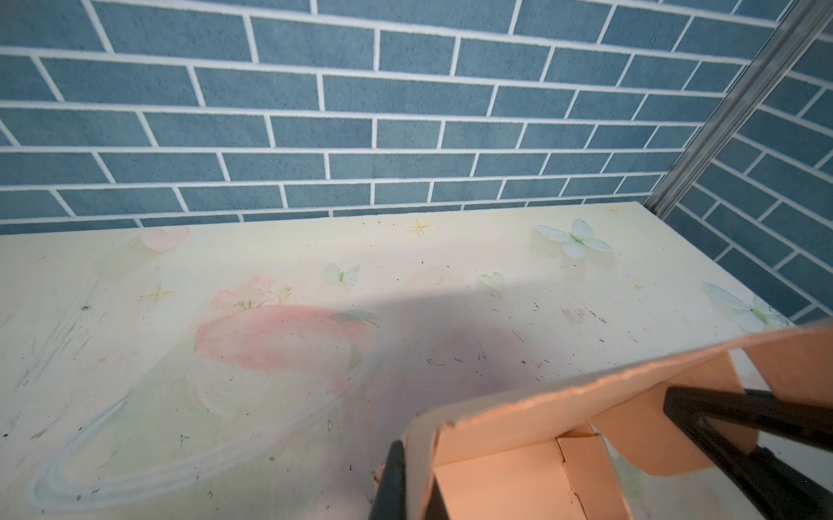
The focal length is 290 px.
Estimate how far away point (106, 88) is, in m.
0.29
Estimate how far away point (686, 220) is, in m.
0.57
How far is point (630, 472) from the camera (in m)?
0.25
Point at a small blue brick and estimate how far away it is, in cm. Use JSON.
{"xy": [290, 42], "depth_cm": 30.1}
